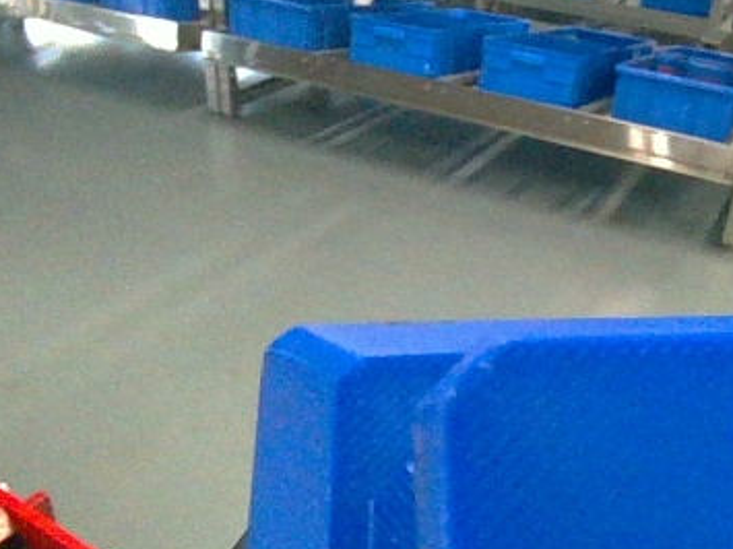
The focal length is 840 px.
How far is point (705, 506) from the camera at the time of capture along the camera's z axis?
0.058 meters

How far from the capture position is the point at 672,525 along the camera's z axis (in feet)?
0.189

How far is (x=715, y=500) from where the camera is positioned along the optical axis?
58 millimetres

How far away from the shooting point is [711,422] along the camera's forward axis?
0.195 feet

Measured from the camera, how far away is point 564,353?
2.34 inches

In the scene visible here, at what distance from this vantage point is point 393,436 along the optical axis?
0.209 feet

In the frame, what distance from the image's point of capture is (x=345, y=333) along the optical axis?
7.0 centimetres
